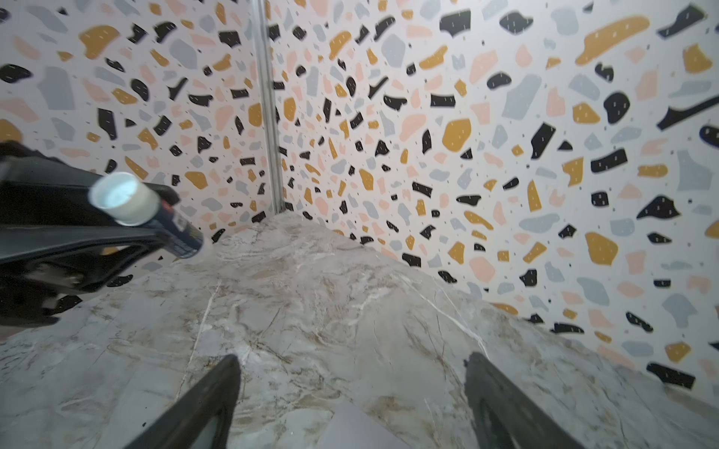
### In terms of distance from the camera, by what margin does point [476, 46] exceed point [126, 233]?
310 millimetres, approximately.

### What is the distance between the camera and point [510, 51]?
About 437 millimetres.

### At what distance from the camera does point [127, 353] appear?
Depth: 440 millimetres.

### camera to point [294, 185] longer than camera to point [579, 384]? Yes or no?
yes

